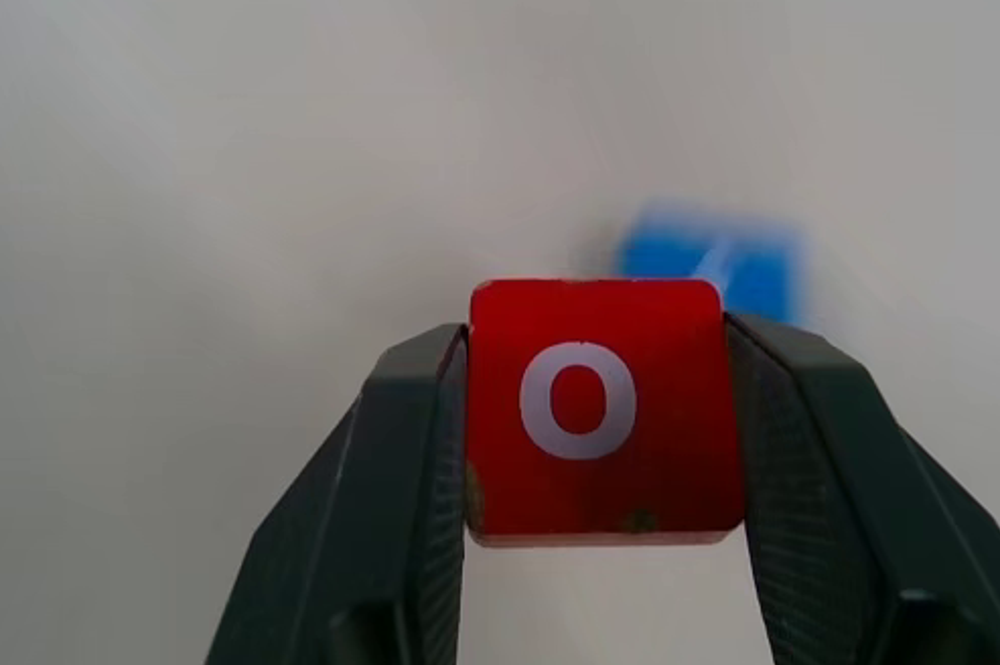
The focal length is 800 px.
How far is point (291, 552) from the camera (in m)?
0.063
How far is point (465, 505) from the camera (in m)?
0.092
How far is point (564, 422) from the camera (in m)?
0.095
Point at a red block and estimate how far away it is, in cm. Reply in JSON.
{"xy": [599, 384], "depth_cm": 9.6}
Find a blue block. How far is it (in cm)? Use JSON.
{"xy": [749, 256], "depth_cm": 15.9}
